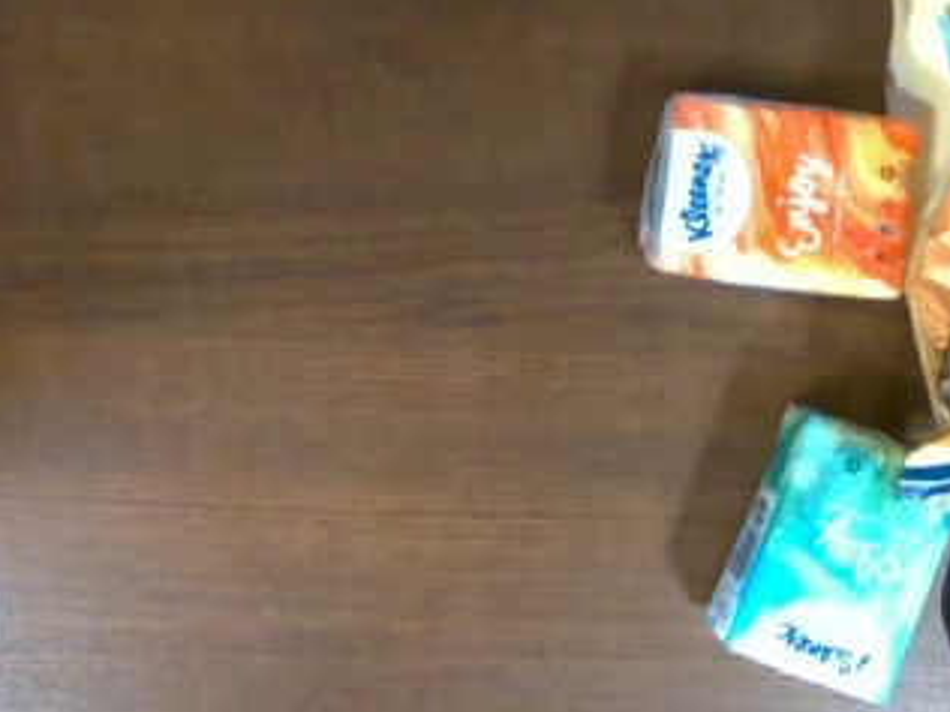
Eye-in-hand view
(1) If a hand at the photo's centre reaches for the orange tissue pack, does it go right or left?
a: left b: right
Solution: b
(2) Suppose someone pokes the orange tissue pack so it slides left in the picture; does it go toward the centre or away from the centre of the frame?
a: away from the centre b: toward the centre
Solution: b
